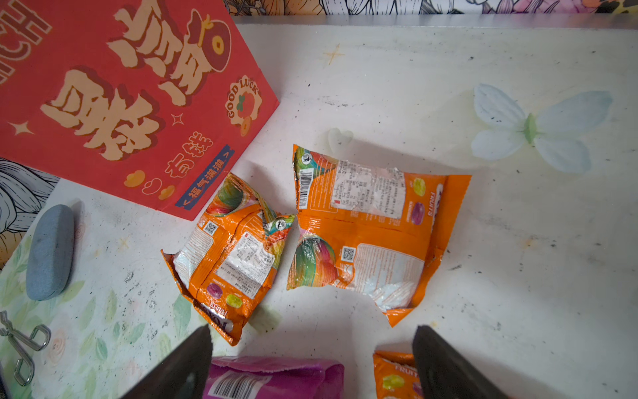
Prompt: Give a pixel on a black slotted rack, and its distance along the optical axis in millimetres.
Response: Not in this picture.

Prompt: what is distance of pixel (384, 178) to the camera
Use millimetres.
Response: 189

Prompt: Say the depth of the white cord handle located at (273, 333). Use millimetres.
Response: Not in frame.

Prompt: What's the distance from my viewpoint to pixel (484, 124), in millimetres?
Response: 228

Prompt: Locate any orange packets with one point.
Response: (373, 224)

